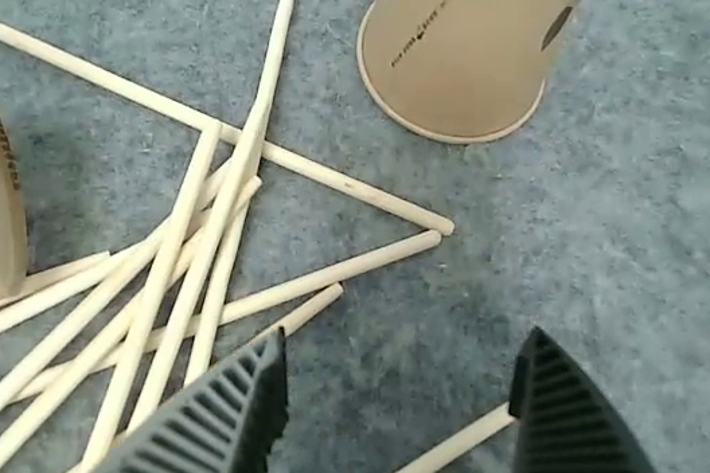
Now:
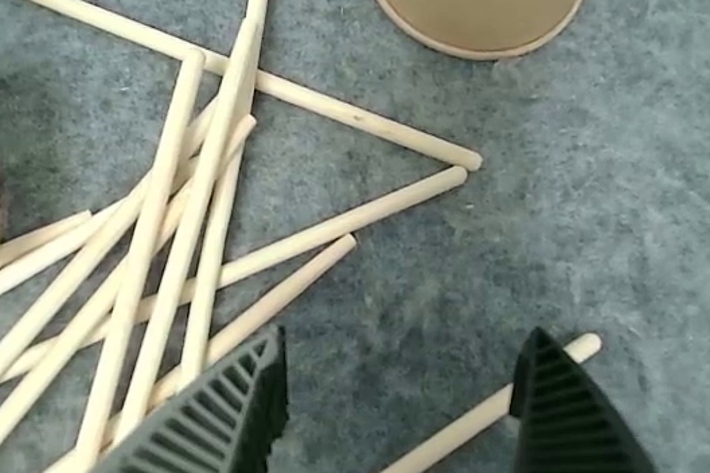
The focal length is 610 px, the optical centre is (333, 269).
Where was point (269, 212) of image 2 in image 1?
[267, 262]
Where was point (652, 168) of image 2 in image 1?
[600, 241]
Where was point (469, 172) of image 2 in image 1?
[443, 236]
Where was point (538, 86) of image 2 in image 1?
[503, 168]
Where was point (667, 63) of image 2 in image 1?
[612, 155]
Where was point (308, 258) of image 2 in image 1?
[300, 303]
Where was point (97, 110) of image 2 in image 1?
[121, 167]
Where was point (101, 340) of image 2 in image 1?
[111, 366]
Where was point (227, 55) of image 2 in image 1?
[240, 127]
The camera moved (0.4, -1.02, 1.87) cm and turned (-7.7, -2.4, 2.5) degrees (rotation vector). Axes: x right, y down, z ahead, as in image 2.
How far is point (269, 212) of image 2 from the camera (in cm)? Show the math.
Same point in image 1: (267, 262)
Lens distortion: small
Without the rotation = (267, 262) rotated by (7.7, 2.4, -2.5) degrees = (290, 182)
Parallax in y = 182 - 212 = -30 px
Pixels from centre = 182 - 269 = -87 px
Depth = (focal length * move down - pixels from centre * move ahead) / parallax = (610 * (-1.02) - (-87) * 1.87) / (-30) = (-622.2 - (-162.69)) / (-30) = -459.51 / (-30) = 15.3 cm
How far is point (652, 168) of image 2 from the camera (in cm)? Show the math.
Same point in image 1: (600, 241)
Lens distortion: small
Without the rotation = (600, 241) rotated by (7.7, 2.4, -2.5) degrees = (633, 144)
Parallax in y = 144 - 168 = -24 px
Pixels from centre = 144 - 269 = -125 px
Depth = (focal length * move down - pixels from centre * move ahead) / parallax = (610 * (-1.02) - (-125) * 1.87) / (-24) = (-622.2 - (-233.75)) / (-24) = -388.45 / (-24) = 16.2 cm
